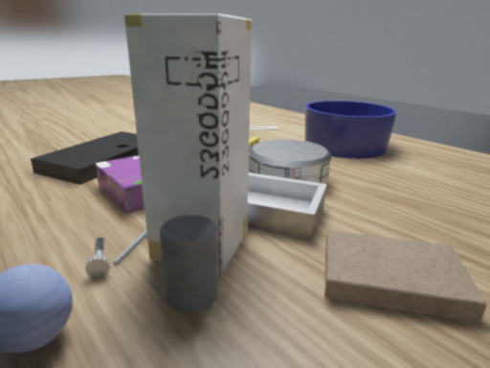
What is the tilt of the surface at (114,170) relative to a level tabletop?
0 degrees
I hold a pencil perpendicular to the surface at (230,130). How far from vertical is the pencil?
90 degrees
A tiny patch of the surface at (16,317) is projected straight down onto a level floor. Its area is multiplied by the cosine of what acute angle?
64 degrees
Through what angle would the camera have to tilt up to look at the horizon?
23 degrees
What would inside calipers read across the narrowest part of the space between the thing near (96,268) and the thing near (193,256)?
4.1 centimeters
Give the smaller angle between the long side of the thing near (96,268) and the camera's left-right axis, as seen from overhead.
72 degrees
